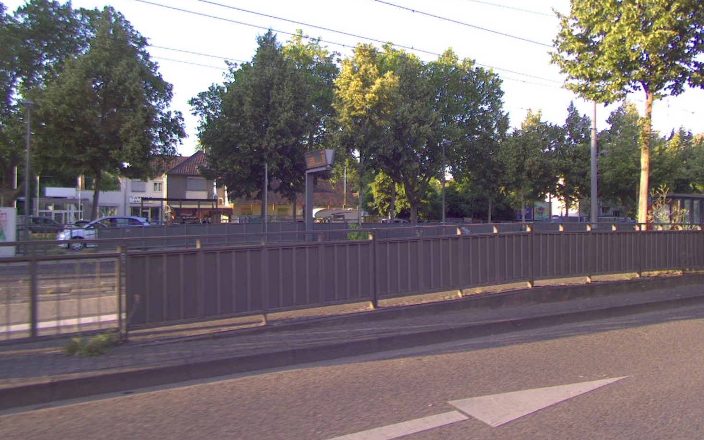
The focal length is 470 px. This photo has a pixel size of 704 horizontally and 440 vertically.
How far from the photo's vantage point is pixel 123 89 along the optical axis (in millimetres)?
23900

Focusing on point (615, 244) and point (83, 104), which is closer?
point (615, 244)

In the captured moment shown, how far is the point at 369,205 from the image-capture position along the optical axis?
63.8m

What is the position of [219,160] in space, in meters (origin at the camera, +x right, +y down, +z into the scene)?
(-8.10, -3.50, 28.63)

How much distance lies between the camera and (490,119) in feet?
131

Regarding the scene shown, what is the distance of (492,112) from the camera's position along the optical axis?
39690mm

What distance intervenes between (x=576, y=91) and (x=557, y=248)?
15.6ft

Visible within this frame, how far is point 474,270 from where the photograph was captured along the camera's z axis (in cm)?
684

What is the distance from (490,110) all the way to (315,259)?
36.7 m

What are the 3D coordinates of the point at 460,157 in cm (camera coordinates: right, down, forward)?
(1036, -571, 4544)

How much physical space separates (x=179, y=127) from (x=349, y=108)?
22374 millimetres

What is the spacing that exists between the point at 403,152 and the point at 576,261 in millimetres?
25913

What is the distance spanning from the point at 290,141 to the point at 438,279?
24.5 m

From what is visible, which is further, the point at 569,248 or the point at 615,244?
the point at 615,244

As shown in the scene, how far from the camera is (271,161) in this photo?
28.2 m

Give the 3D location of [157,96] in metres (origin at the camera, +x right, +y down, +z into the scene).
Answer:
(-14.98, -9.13, 35.82)

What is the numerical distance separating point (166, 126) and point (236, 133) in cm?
1005

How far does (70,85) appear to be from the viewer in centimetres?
2218

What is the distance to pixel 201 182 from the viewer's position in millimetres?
54409

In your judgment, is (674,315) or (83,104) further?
(83,104)

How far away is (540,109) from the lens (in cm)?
2428

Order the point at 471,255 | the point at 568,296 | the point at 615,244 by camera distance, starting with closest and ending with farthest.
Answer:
the point at 471,255
the point at 568,296
the point at 615,244

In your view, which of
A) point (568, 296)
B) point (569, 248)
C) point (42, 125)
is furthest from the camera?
point (42, 125)
